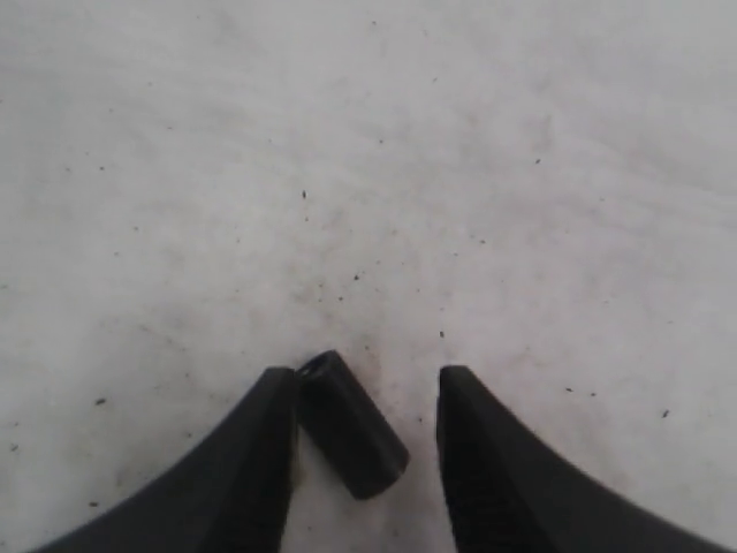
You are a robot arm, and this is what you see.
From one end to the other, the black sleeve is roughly 1.4 inches.
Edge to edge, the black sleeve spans 0.7 inches.
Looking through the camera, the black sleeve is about 5.4 inches away.
